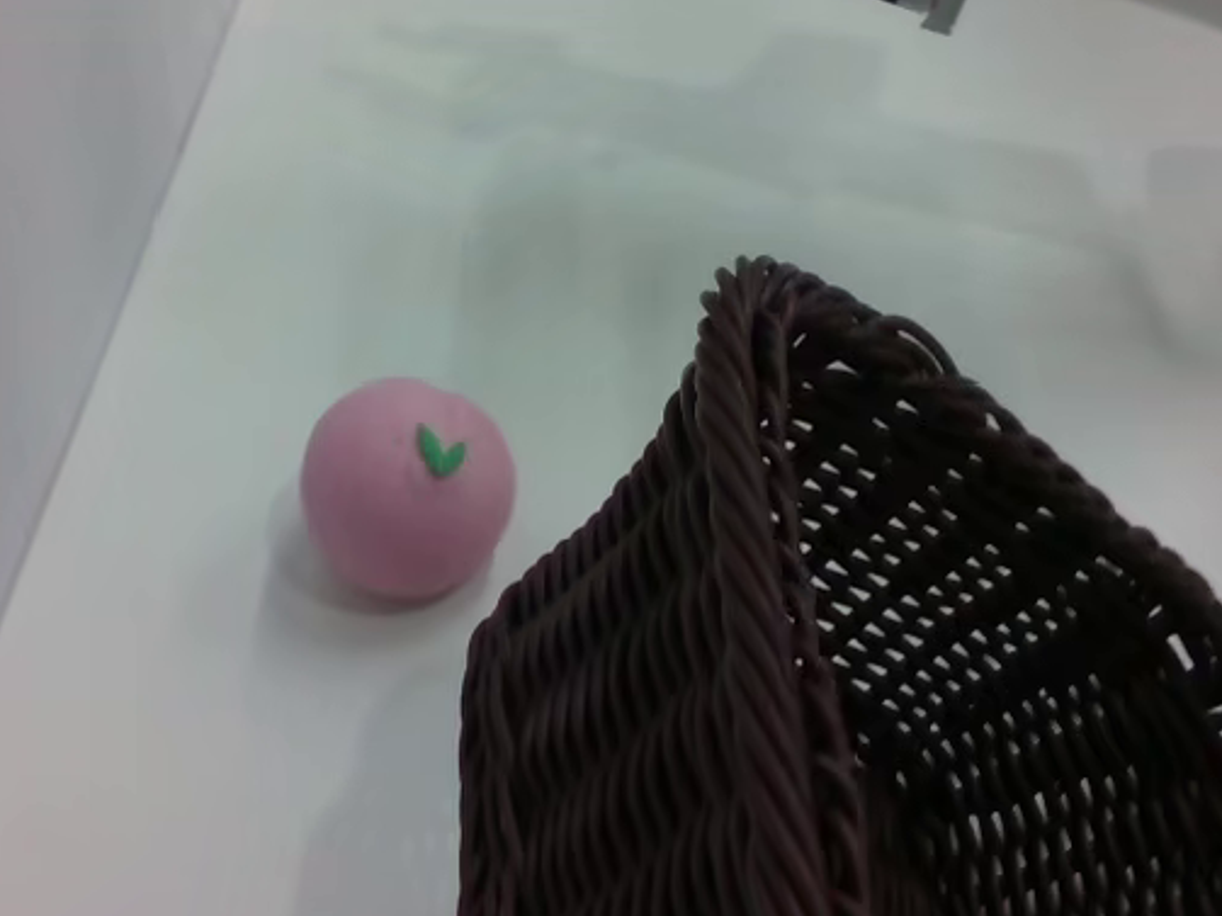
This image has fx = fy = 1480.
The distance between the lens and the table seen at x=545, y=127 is 24.7 in.
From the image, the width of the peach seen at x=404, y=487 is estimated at 2.4 in.
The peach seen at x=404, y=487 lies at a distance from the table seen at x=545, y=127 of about 10.0 in.
